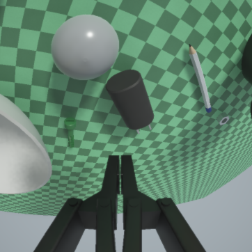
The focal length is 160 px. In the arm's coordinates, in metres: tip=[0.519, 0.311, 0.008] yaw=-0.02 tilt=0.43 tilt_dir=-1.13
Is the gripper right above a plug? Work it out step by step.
Plug: at (131, 99)
Where the gripper would land: (107, 109)
Offset right in the image ≈ 0.014 m
Offset up in the image ≈ 0.028 m
Image right, in the arm's axes = (cos(yaw), sin(yaw)) = (cos(-0.02), sin(-0.02)) = (1.000, -0.020)
Image up, in the arm's axes = (-sin(yaw), cos(yaw)) = (0.020, 1.000)
Move = offset right × image right + offset up × image up = 0.014 × (1.000, -0.020) + 0.028 × (0.020, 1.000) = (0.015, 0.028) m
Goal = tip + move = (0.519, 0.311) + (0.015, 0.028) = (0.534, 0.339) m
Length of the move = √(0.015² + 0.028²) = 0.032 m
Lined up (within 0.02 m)? 0.032 ≥ 0.02, so no
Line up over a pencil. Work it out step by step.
Pencil: at (200, 77)
Where the gripper would land: (107, 109)
Offset right in the image ≈ 0.086 m
Offset up in the image ≈ 0.032 m
Image right, in the arm's axes = (cos(yaw), sin(yaw)) = (cos(-0.02), sin(-0.02)) = (1.000, -0.020)
Image up, in the arm's axes = (-sin(yaw), cos(yaw)) = (0.020, 1.000)
Move = offset right × image right + offset up × image up = 0.086 × (1.000, -0.020) + 0.032 × (0.020, 1.000) = (0.087, 0.030) m
Goal = tip + move = (0.519, 0.311) + (0.087, 0.030) = (0.606, 0.341) m
Length of the move = √(0.087² + 0.030²) = 0.092 m
Lined up before the move (within 0.02 m)? 0.092 ≥ 0.02, so no
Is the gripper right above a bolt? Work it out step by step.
Bolt: at (70, 125)
Where the gripper would land: (107, 109)
Offset right in the image ≈ -0.037 m
Offset up in the image ≈ -0.003 m
Image right, in the arm's axes = (cos(yaw), sin(yaw)) = (cos(-0.02), sin(-0.02)) = (1.000, -0.020)
Image up, in the arm's axes = (-sin(yaw), cos(yaw)) = (0.020, 1.000)
Move = offset right × image right + offset up × image up = -0.037 × (1.000, -0.020) + (-0.003) × (0.020, 1.000) = (-0.037, -0.002) m
Goal = tip + move = (0.519, 0.311) + (-0.037, -0.002) = (0.482, 0.309) m
Length of the move = √((-0.037)² + (-0.002)²) = 0.037 m
Lined up (within 0.02 m)? 0.037 ≥ 0.02, so no
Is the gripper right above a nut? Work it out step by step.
Nut: at (221, 117)
Where the gripper would land: (107, 109)
Offset right in the image ≈ 0.150 m
Offset up in the image ≈ -0.032 m
Image right, in the arm's axes = (cos(yaw), sin(yaw)) = (cos(-0.02), sin(-0.02)) = (1.000, -0.020)
Image up, in the arm's axes = (-sin(yaw), cos(yaw)) = (0.020, 1.000)
Move = offset right × image right + offset up × image up = 0.150 × (1.000, -0.020) + (-0.032) × (0.020, 1.000) = (0.149, -0.035) m
Goal = tip + move = (0.519, 0.311) + (0.149, -0.035) = (0.668, 0.276) m
Length of the move = √(0.149² + (-0.035)²) = 0.153 m
Lined up (within 0.02 m)? 0.153 ≥ 0.02, so no
